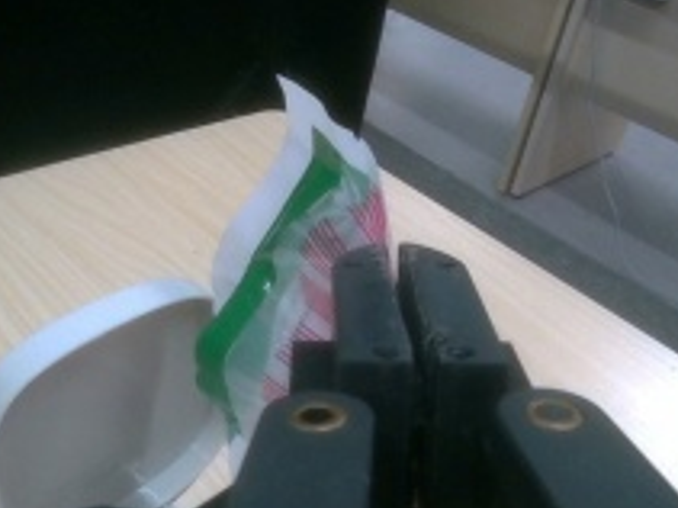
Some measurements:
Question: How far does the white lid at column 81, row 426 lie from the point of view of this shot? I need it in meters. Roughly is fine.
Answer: 0.18 m

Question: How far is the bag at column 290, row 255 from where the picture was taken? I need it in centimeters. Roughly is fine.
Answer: 13 cm

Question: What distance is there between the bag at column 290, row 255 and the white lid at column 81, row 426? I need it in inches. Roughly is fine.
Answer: 3 in

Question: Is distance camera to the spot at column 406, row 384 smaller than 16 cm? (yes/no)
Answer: yes

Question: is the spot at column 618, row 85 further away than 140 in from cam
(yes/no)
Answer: no

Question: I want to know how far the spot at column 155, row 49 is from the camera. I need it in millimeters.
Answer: 1095 mm

